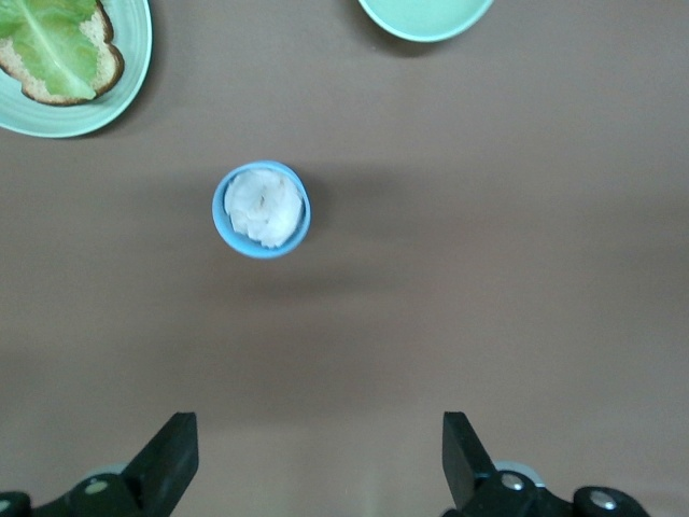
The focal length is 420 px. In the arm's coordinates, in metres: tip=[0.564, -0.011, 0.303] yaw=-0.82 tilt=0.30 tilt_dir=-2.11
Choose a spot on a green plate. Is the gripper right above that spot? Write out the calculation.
Green plate: pixel (25, 115)
Where the gripper would land: (312, 216)
Offset right in the image ≈ -0.256 m
Offset up in the image ≈ 0.111 m
Image right, in the arm's axes = (cos(yaw), sin(yaw)) = (cos(-0.82), sin(-0.82)) = (0.682, -0.731)
Image up, in the arm's axes = (-sin(yaw), cos(yaw)) = (0.731, 0.682)
Move = offset right * image right + offset up * image up = -0.256 * (0.682, -0.731) + 0.111 * (0.731, 0.682) = (-0.093, 0.263) m
Goal = tip + move = (0.564, -0.011) + (-0.093, 0.263) = (0.471, 0.252) m
Distance to move = sqrt((-0.093)^2 + 0.263^2) = 0.279 m
Lined up (within 0.02 m)? 0.279 >= 0.02, so no
